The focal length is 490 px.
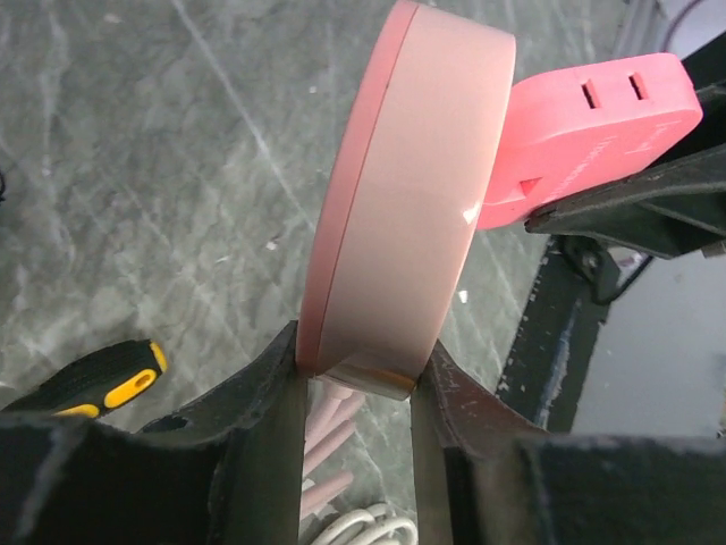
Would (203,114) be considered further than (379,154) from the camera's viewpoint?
Yes

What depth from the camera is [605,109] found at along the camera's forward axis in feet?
0.366

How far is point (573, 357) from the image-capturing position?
0.452 meters

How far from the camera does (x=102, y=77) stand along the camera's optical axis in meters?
0.230

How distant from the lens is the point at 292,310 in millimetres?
285

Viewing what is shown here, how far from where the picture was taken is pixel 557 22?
457mm

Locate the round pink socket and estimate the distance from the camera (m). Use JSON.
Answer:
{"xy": [404, 206], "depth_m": 0.087}

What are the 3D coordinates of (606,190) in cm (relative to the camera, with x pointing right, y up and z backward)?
(7.8, 2.6, -15.3)

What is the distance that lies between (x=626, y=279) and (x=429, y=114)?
0.496m

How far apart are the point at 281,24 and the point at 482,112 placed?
0.238 m

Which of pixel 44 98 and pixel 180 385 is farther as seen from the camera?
pixel 180 385

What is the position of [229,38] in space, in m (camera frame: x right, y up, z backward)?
(-0.071, 0.126, -0.266)

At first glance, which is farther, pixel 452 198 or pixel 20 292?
pixel 20 292

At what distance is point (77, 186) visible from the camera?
224 millimetres

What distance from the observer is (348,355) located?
0.337 feet

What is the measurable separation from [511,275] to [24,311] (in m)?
0.331

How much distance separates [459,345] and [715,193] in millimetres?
222

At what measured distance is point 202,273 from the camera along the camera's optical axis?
0.838ft
